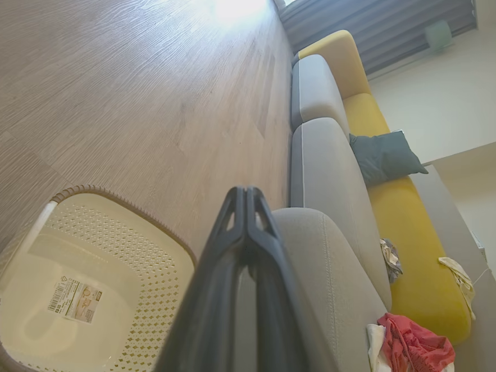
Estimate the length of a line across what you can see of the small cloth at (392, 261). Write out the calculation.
True span ~ 18.3 cm
Edge pixels: (387, 239), (396, 278)
Span in the image = sqrt((396 - 387)**2 + (278 - 239)**2) = 40 px
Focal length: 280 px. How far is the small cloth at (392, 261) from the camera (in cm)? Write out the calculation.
Distance = focal length * true span / span in the image = 280 * 18.3 / 40 = 128.1 cm
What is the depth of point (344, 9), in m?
3.09
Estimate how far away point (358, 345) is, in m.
0.53
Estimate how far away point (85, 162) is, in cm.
54.6
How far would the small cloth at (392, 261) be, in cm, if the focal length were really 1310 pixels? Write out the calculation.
Distance = focal length * true span / span in the image = 1310 * 18.3 / 40 = 599.3 cm
